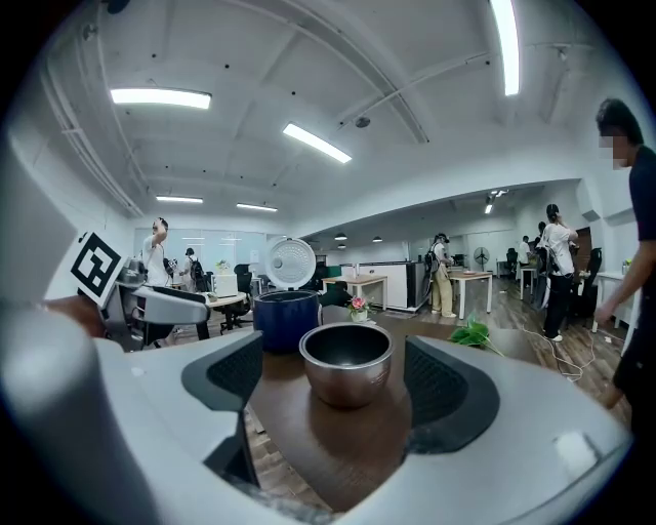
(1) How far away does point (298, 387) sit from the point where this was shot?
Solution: ~1.1 ft.
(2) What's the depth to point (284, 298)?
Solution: ~2.4 ft.
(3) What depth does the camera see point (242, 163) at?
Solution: ~10.6 ft.
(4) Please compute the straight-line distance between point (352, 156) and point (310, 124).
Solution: ~3.6 ft.
